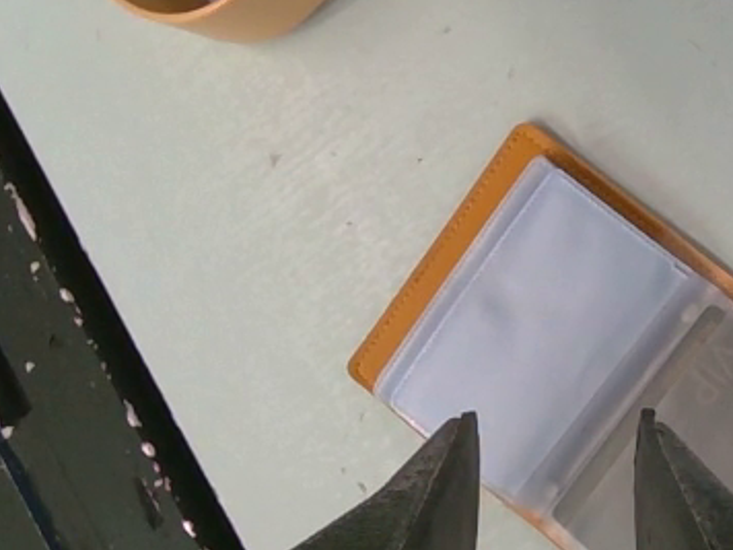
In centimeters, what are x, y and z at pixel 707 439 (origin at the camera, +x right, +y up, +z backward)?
(10.0, -4.8, -24.6)

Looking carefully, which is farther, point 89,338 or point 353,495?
point 89,338

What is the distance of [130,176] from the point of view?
35.6 cm

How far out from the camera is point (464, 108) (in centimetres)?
29.4

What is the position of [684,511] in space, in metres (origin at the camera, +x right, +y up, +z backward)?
(0.035, -0.026, -0.093)

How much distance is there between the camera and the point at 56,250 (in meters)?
0.373

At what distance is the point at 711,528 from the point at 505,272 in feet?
0.620

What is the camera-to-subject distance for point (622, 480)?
259mm

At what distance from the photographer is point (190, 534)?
0.345m

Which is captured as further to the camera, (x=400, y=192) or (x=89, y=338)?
(x=89, y=338)

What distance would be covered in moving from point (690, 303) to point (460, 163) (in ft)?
0.294

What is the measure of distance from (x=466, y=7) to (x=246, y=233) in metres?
0.111

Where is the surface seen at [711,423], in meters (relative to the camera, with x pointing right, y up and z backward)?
(0.101, -0.043, -0.246)

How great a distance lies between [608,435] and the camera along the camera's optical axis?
0.859ft

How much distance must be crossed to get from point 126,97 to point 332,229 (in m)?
0.097

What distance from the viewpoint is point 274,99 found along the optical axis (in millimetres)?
327

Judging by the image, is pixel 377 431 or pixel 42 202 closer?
pixel 377 431

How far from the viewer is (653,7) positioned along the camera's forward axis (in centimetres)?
26.4

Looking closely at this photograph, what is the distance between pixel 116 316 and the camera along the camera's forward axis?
363 millimetres

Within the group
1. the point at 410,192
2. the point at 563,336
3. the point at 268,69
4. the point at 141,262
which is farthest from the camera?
the point at 141,262

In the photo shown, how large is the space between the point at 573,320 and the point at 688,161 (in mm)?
60

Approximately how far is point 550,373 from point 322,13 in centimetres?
14.6

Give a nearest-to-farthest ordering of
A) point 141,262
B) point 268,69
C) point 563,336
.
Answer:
point 563,336, point 268,69, point 141,262
